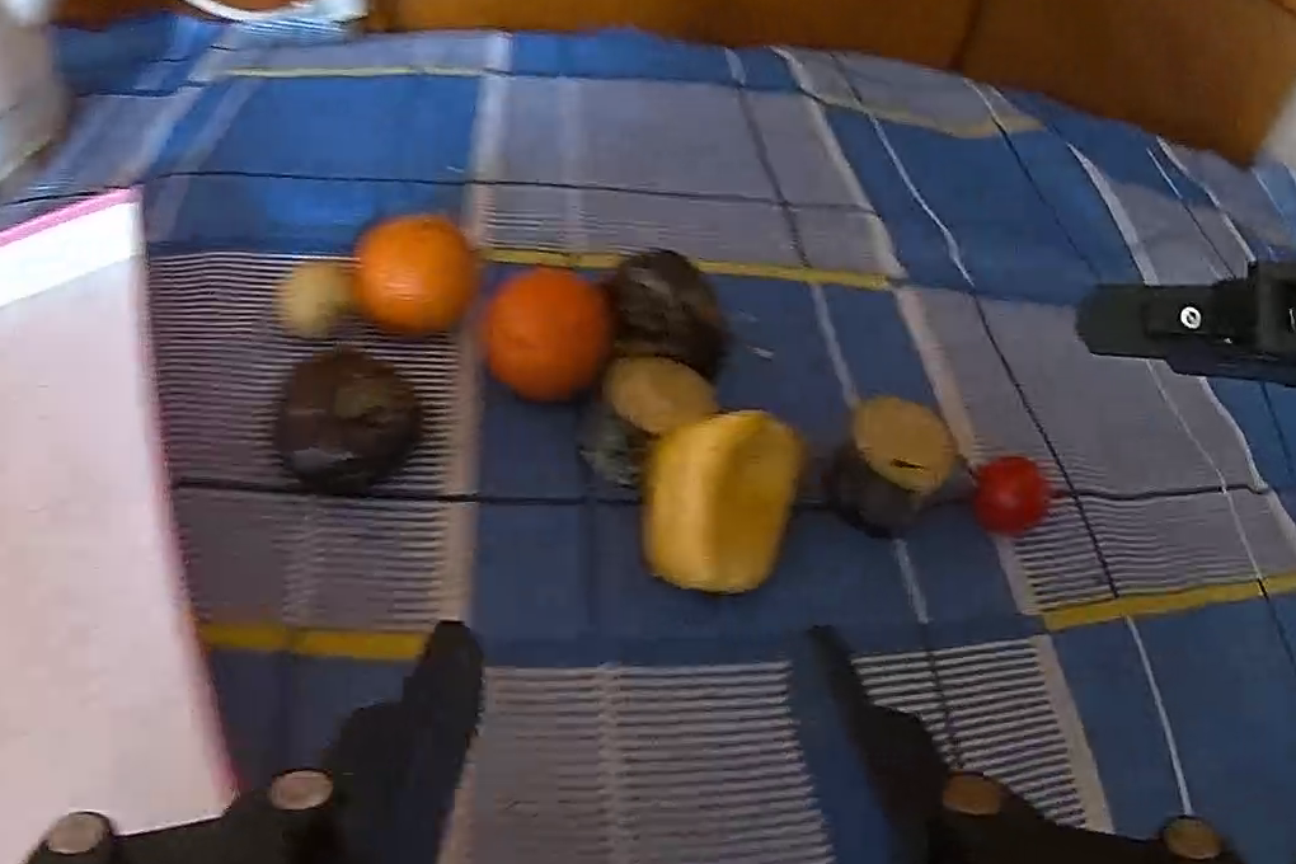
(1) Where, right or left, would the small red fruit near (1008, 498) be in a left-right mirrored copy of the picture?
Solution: left
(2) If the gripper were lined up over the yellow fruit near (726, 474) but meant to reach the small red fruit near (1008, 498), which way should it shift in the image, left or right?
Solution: right
